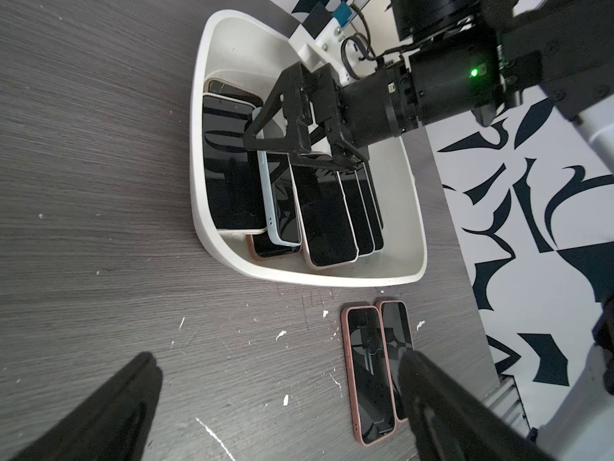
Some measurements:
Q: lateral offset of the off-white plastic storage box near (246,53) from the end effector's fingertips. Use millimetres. left by 34 millimetres
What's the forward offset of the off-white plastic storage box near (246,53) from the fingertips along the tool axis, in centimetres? 30.4 centimetres
